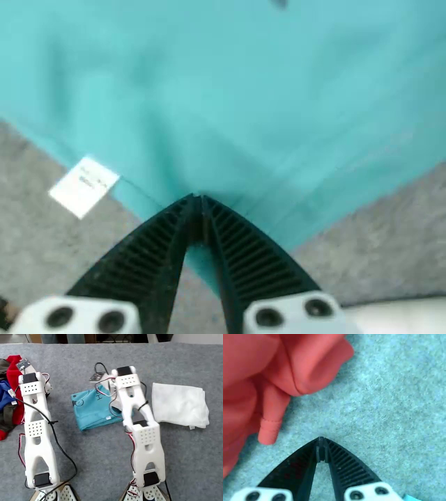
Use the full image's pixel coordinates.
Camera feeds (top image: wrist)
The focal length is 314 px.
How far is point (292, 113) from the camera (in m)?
0.135
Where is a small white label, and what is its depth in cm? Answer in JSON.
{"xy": [84, 186], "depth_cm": 16.3}
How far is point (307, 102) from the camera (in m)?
0.132
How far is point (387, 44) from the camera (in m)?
0.118
